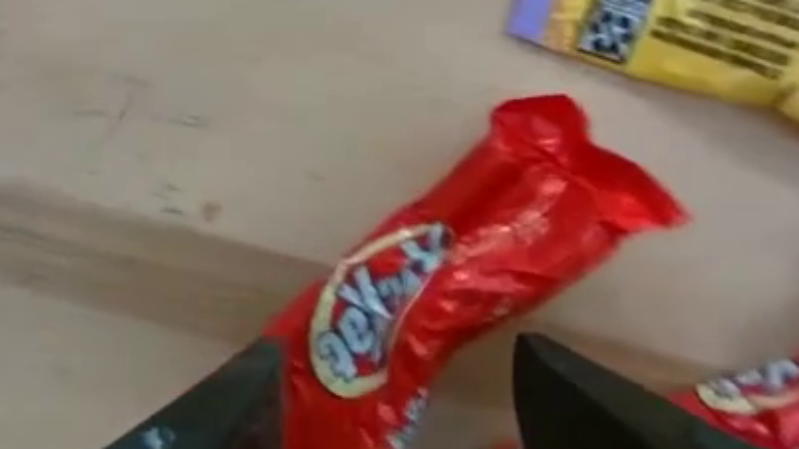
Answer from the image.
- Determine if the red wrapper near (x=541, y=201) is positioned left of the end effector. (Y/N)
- N
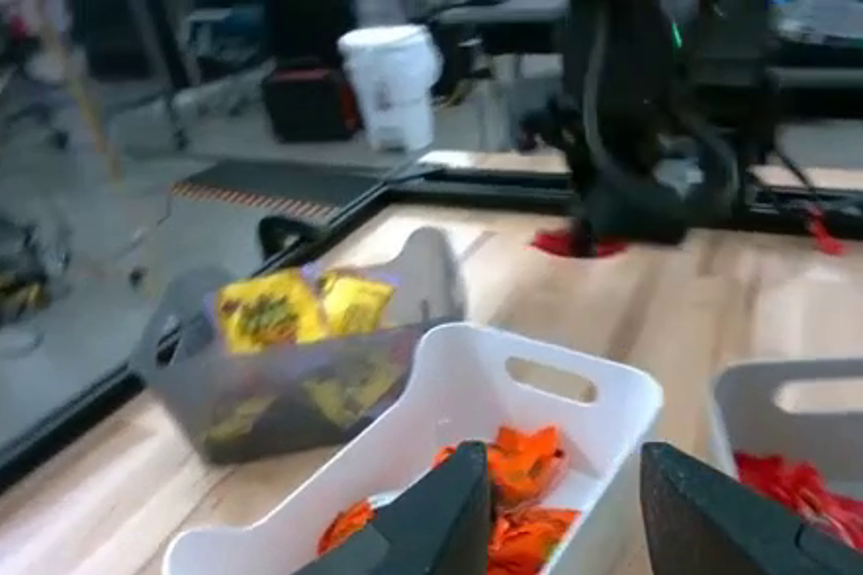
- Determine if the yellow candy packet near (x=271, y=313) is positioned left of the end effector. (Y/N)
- Y
